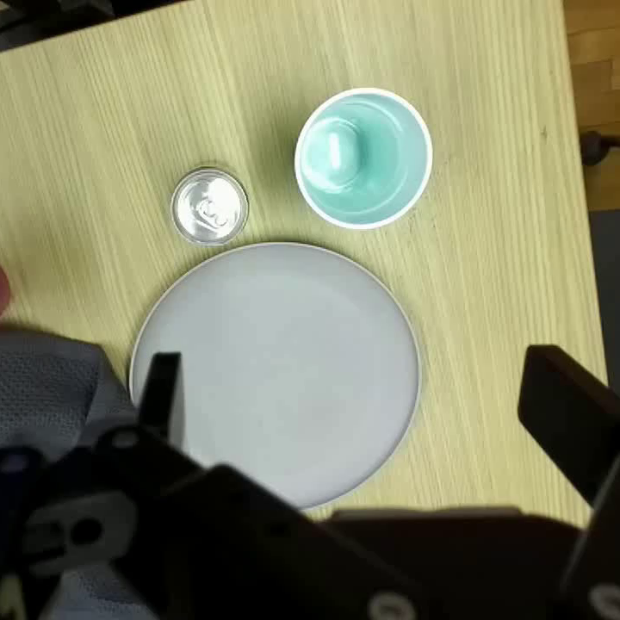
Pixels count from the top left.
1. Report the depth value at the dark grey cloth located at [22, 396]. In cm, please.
The dark grey cloth located at [22, 396] sits about 55.0 cm away.
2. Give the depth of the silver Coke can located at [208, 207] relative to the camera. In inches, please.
17.5 in or so.
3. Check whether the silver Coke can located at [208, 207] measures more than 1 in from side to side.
Yes.
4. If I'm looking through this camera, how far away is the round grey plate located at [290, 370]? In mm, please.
585 mm or so.
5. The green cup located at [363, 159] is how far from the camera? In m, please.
0.538 m, roughly.
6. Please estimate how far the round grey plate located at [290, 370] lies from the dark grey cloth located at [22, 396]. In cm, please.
About 24.0 cm apart.
